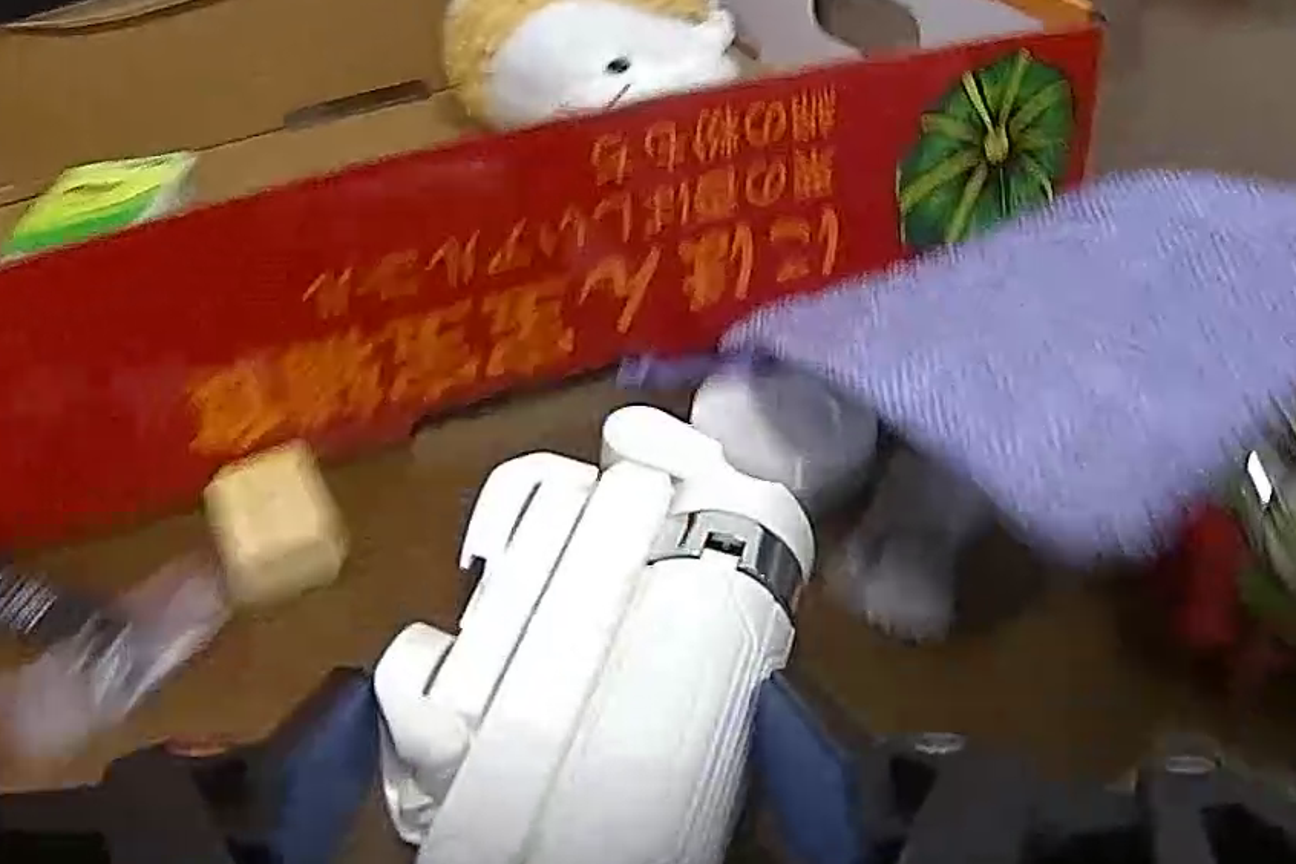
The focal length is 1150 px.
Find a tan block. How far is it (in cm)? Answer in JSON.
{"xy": [274, 527], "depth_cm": 21.8}
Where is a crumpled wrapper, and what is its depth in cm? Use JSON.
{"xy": [88, 639], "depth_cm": 20.5}
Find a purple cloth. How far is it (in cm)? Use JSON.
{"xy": [1083, 336], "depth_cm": 17.3}
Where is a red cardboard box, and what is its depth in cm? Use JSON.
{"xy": [333, 319], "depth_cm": 22.7}
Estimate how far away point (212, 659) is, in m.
0.206
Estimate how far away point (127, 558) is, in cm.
23.0
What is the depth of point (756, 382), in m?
0.245
